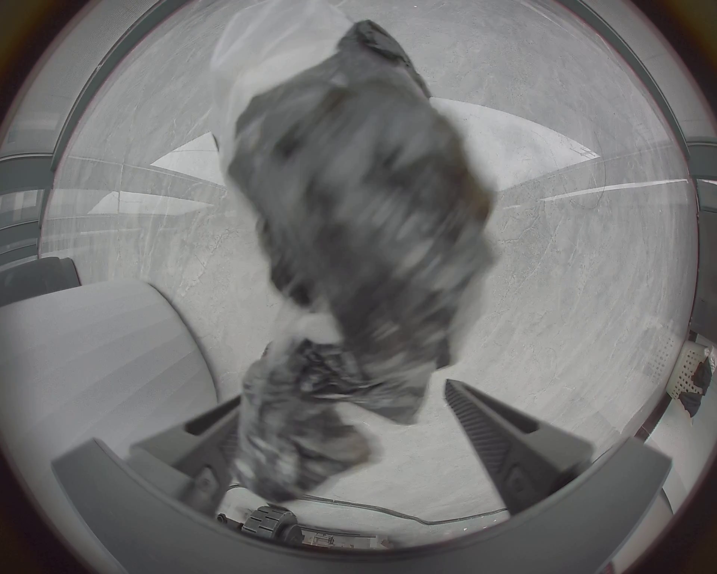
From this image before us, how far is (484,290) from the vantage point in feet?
0.354

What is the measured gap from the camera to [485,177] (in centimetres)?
9.3

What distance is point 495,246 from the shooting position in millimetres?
102

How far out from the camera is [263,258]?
113mm

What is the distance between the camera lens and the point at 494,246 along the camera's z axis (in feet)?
0.334
